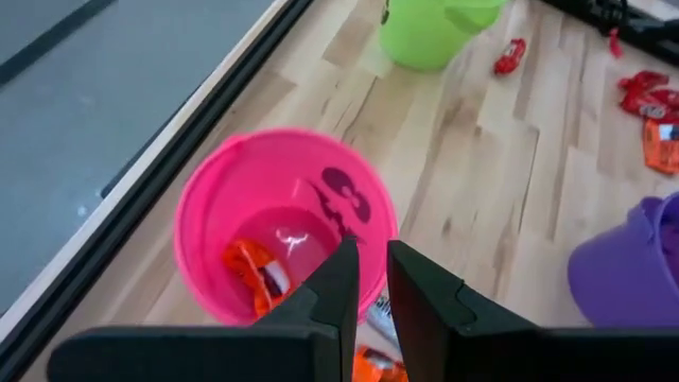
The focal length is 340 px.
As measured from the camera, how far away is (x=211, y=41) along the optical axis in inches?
56.96

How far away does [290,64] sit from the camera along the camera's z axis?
0.424 metres

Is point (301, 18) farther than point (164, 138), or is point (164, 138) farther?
point (301, 18)

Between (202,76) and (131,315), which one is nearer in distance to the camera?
(131,315)

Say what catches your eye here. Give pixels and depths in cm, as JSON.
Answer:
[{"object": "orange candy", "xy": [255, 278], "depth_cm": 28.3}, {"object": "pink cup", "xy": [282, 222], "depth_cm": 33.9}]

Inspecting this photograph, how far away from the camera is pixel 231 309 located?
9.62 inches

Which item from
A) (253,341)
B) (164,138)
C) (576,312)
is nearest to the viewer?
(253,341)

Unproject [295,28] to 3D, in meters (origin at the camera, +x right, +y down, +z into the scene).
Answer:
(-0.062, -0.218, 0.449)

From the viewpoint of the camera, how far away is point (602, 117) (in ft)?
1.644

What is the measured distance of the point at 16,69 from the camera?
1236 millimetres

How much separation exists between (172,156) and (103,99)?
3.941 feet

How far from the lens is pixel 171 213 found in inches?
12.85

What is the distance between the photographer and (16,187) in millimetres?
1080

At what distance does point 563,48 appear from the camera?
0.547 meters

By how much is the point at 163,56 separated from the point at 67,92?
14.33 inches

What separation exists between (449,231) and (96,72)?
1481 mm

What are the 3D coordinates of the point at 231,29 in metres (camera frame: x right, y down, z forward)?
(-0.483, -0.721, 1.493)

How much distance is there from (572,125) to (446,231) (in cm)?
27.4
